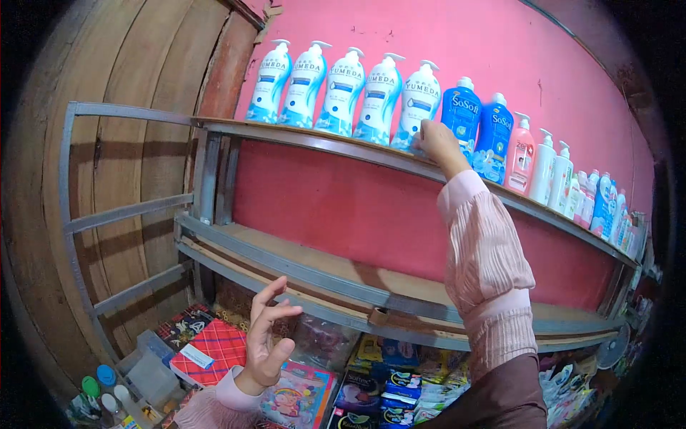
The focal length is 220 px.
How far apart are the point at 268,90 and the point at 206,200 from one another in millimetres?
444

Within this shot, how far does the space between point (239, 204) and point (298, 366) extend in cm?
65.9

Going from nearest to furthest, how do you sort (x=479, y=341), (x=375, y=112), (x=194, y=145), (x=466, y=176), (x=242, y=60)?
(x=479, y=341)
(x=466, y=176)
(x=375, y=112)
(x=194, y=145)
(x=242, y=60)

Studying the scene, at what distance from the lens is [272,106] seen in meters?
0.48

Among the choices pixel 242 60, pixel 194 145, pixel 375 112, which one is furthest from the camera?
pixel 242 60

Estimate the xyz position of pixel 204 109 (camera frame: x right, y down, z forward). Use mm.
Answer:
(-471, -380, 625)

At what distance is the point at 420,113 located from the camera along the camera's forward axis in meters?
0.42

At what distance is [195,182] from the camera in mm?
608

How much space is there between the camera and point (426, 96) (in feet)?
1.33

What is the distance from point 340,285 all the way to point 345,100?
15.95 inches

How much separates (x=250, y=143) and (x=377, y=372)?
0.93 m

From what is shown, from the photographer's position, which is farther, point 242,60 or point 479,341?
point 242,60

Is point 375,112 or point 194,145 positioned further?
point 194,145

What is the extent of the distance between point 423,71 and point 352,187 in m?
0.41

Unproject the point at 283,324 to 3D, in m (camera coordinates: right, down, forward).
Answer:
(-0.174, 0.378, 0.671)

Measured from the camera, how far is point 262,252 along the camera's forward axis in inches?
18.21

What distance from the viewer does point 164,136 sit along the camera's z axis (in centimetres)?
50.0

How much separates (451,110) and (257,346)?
0.55 metres

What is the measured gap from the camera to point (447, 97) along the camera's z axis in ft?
1.29

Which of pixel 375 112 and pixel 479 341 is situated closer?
pixel 479 341

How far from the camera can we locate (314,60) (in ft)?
1.42

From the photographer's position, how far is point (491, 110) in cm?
37.2

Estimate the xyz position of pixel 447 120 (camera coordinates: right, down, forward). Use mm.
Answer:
(250, -207, 407)
